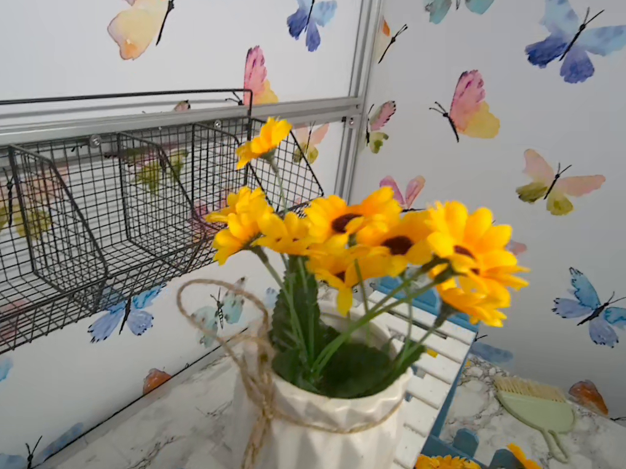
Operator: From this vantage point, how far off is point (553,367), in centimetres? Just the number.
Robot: 86.4
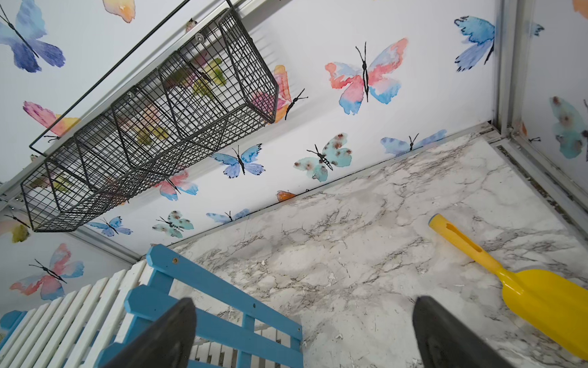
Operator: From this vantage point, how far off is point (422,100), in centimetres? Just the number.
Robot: 45.1
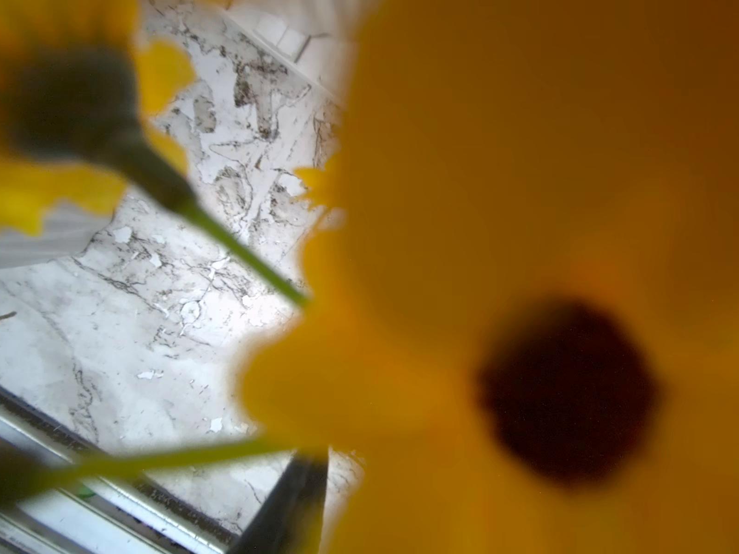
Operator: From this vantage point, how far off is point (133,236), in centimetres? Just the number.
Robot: 15.6
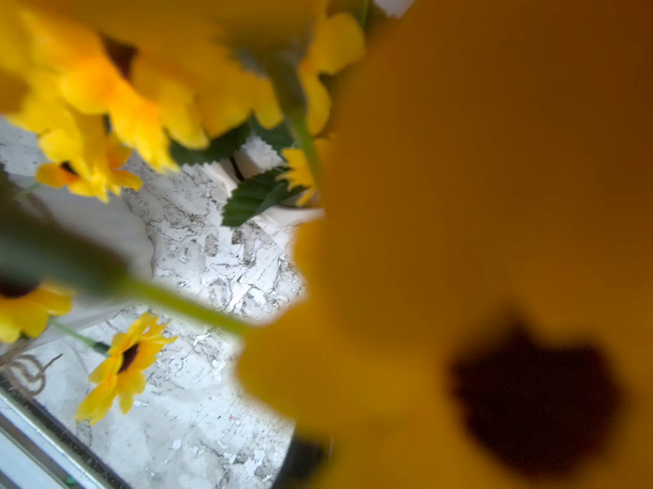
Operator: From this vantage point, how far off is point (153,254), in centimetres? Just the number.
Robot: 20.4
